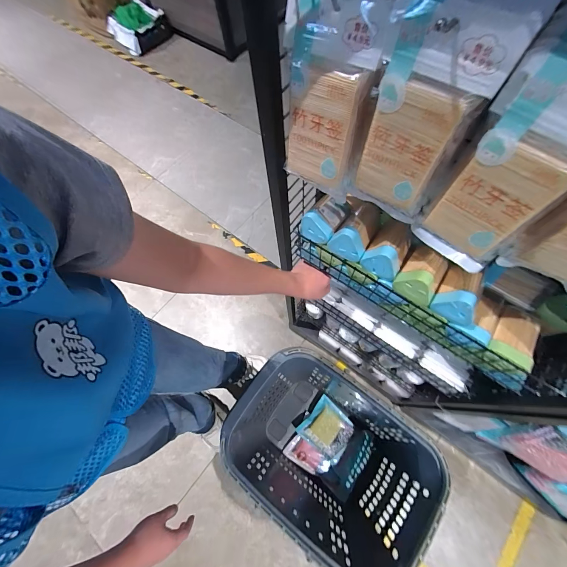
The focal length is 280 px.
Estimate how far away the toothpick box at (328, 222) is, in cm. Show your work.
Endpoints: (336, 201), (307, 239)
True size: about 7.5 cm
Apparent size = sqrt((336 - 307)^2 + (239 - 201)^2) = 48 px
Depth = focal length * true size / apparent size = 280 * 7.5 / 48 = 43.8 cm
